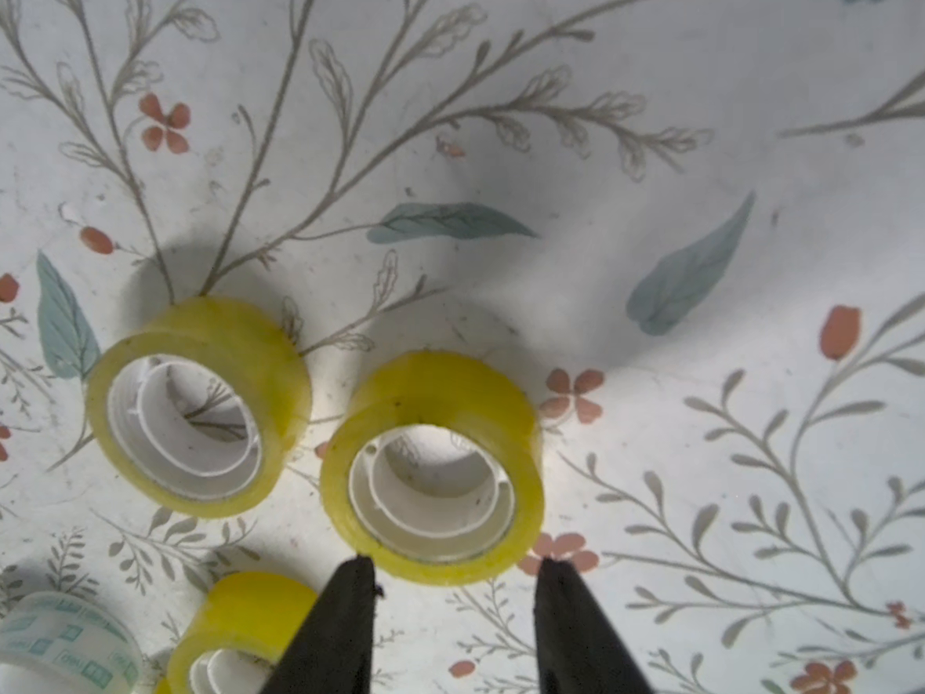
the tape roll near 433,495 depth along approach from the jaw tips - 4 centimetres
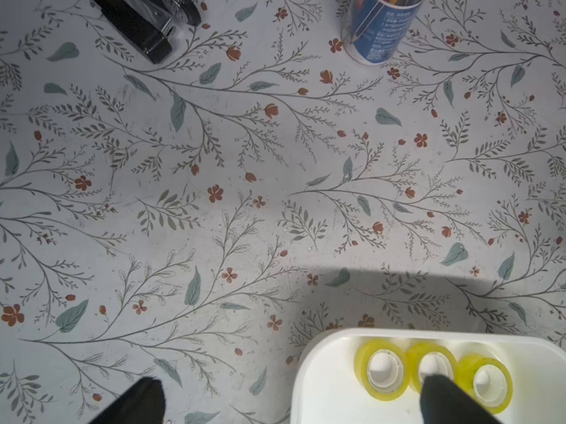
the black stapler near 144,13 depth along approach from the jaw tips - 28 centimetres
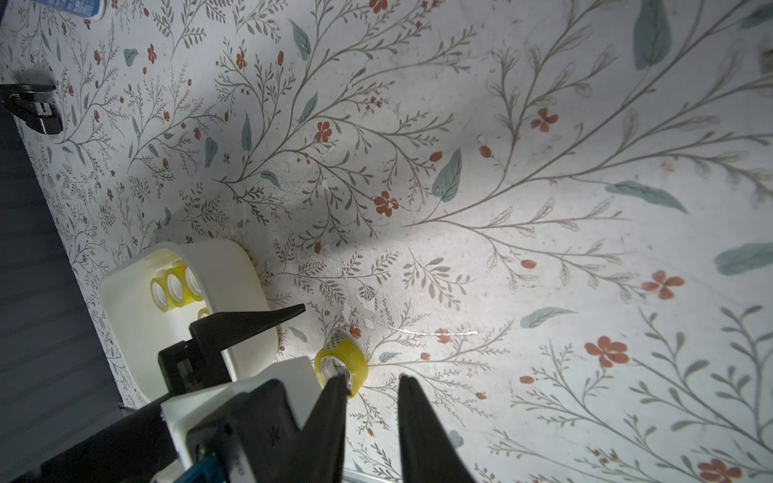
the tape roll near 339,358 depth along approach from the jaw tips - 11 centimetres
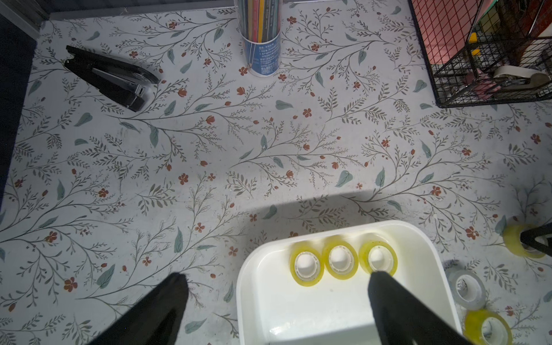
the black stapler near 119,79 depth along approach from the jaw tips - 30 centimetres
